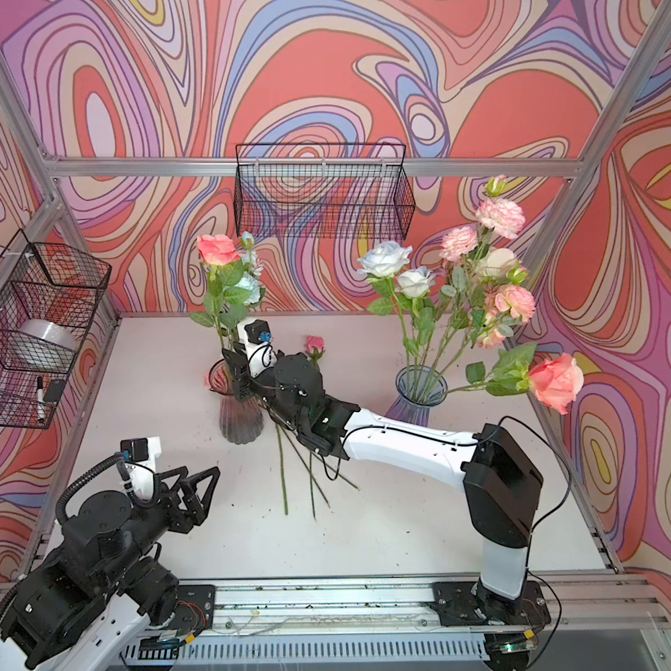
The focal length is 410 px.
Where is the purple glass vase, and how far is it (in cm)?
(419, 388), 84.6 cm
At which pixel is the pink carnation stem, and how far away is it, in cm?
(467, 245), 69.9 cm
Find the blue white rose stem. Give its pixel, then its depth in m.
(412, 286), 0.744 m
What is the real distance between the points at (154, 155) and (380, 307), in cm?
61.8
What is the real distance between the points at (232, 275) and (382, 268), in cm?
26.7
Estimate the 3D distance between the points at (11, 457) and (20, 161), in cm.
61.2
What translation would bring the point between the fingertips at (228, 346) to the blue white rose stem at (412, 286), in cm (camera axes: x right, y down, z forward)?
33.7, -11.0, -1.4
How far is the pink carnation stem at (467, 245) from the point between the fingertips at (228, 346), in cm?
45.5
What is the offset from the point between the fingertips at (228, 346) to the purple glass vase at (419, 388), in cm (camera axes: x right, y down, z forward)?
38.1, 8.5, 8.7
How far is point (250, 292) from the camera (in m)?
0.76
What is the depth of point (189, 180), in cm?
96.7
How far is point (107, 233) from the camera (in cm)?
106.0
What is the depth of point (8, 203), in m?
0.82
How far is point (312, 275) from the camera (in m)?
1.19
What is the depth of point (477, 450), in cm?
49.7
